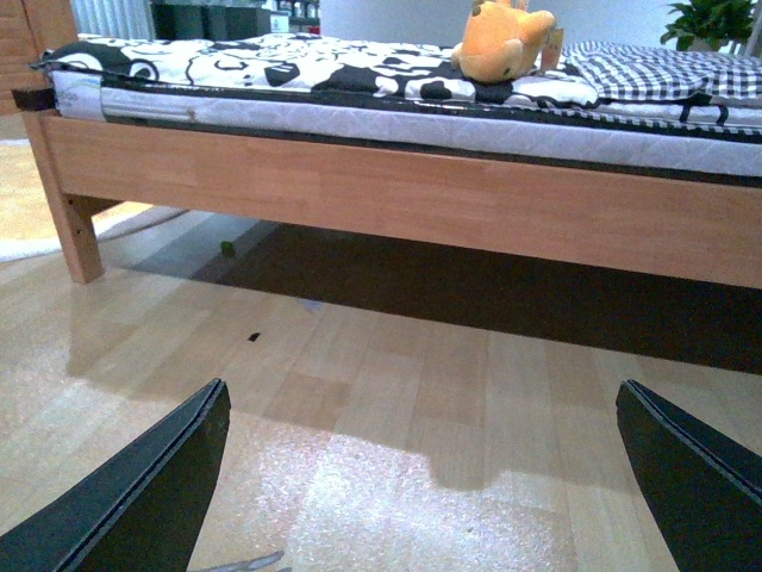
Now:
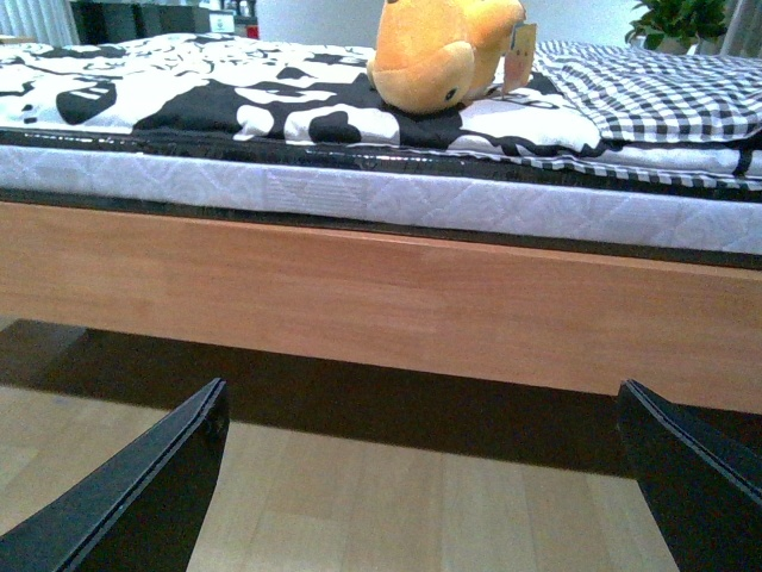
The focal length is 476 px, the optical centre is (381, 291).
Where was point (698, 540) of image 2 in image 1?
on the gripper
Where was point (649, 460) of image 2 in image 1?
on the gripper
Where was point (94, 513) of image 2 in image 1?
on the gripper
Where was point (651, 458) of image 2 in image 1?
on the gripper
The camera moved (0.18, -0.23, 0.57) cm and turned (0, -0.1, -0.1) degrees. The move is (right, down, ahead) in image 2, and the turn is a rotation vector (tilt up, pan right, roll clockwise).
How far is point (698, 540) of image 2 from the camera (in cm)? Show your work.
Match in image 1: it moves with the camera, so can't triangulate
Estimated depth ~ 7.7 cm
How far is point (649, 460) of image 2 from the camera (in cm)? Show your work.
Match in image 1: it moves with the camera, so can't triangulate
Estimated depth ~ 8.8 cm
